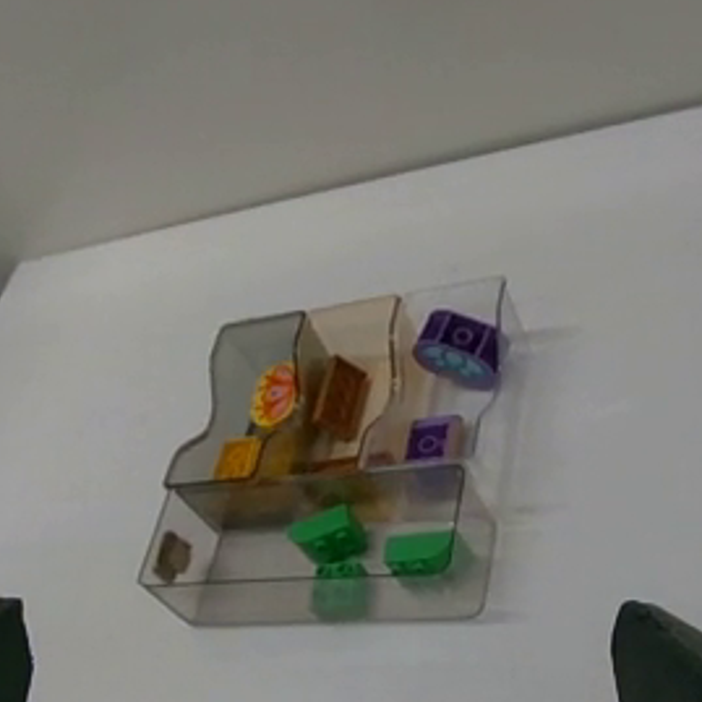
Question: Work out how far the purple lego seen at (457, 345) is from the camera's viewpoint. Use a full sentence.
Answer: Relative to the camera, the purple lego seen at (457, 345) sits at a depth of 72.1 centimeters.

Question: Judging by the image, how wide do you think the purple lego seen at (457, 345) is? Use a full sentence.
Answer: The true width of the purple lego seen at (457, 345) is 6.1 centimeters.

